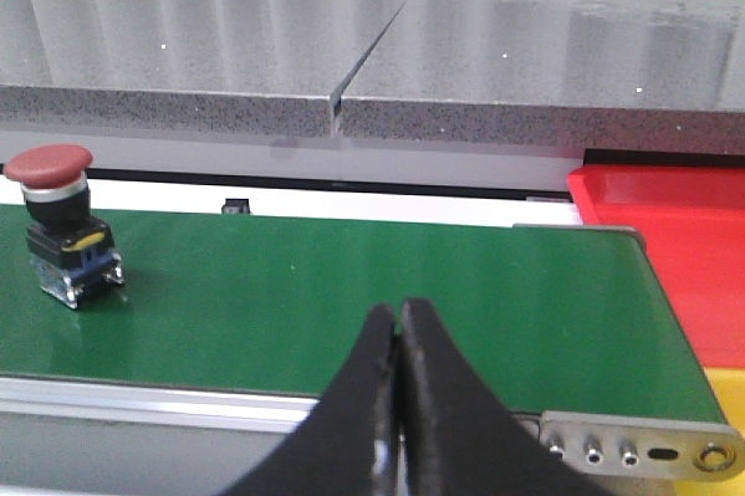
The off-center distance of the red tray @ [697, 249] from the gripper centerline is 233mm right.
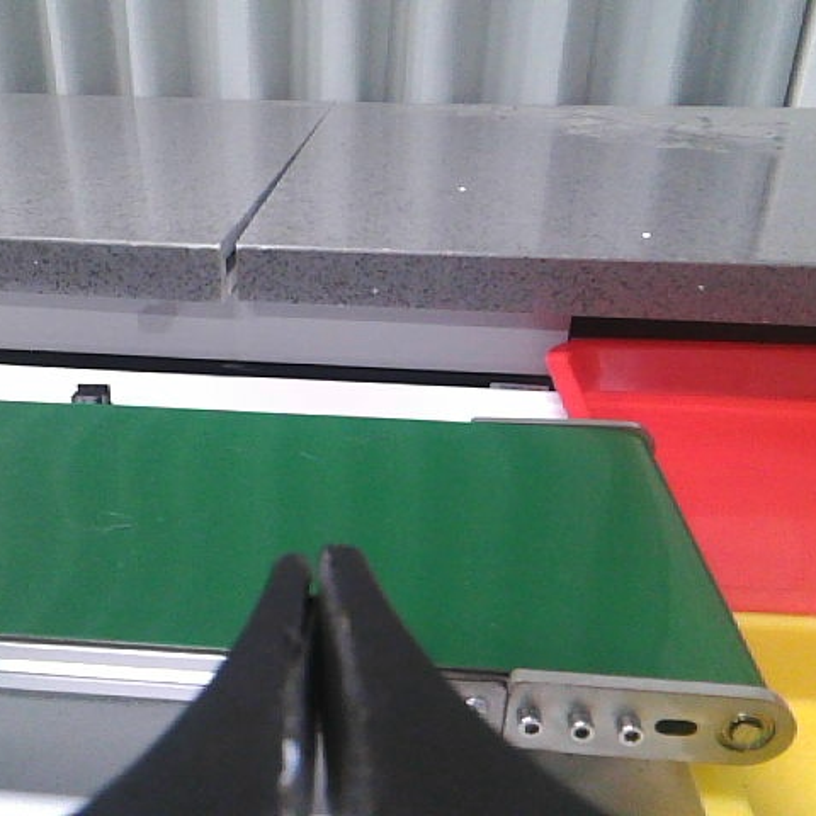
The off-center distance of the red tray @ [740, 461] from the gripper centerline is 241mm right.
